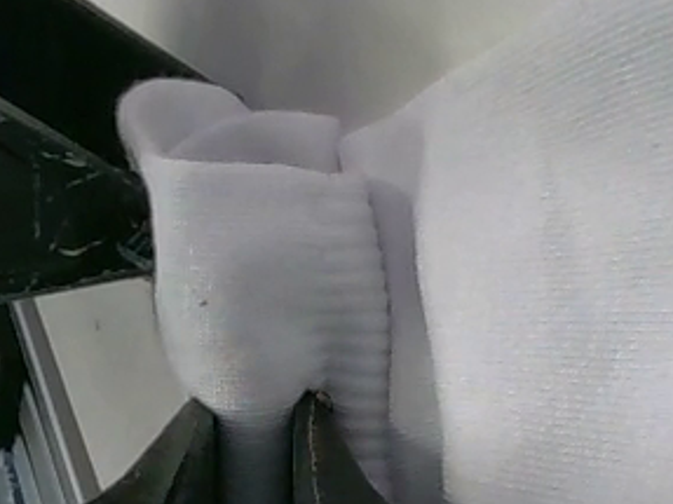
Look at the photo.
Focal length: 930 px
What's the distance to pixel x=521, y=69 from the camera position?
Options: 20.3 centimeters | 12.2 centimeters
12.2 centimeters
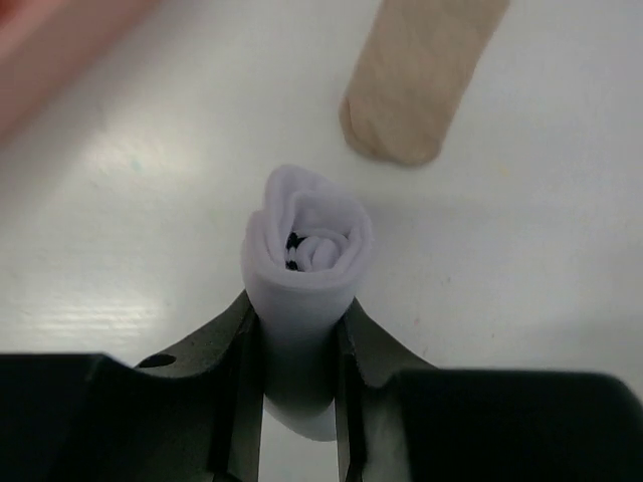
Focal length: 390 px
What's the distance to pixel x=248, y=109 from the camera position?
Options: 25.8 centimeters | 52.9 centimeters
25.8 centimeters
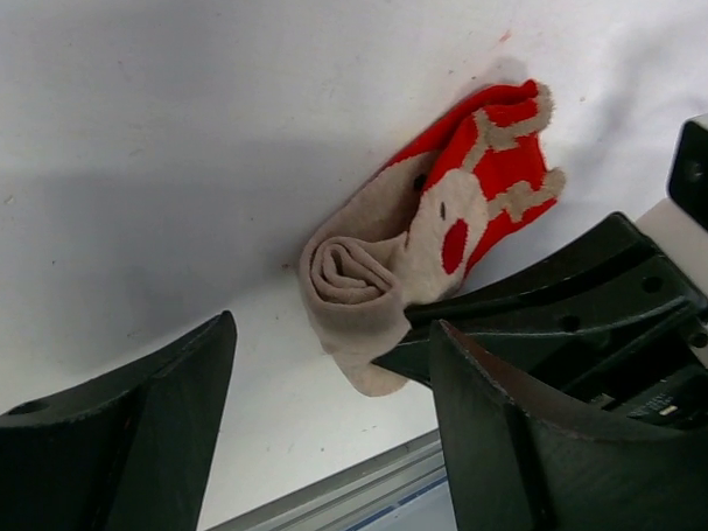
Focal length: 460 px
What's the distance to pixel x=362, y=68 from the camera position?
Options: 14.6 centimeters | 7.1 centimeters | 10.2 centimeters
14.6 centimeters
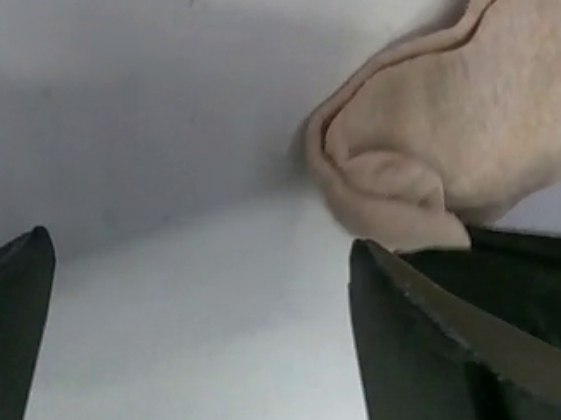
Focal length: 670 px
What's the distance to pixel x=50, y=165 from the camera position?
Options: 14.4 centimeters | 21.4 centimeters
14.4 centimeters
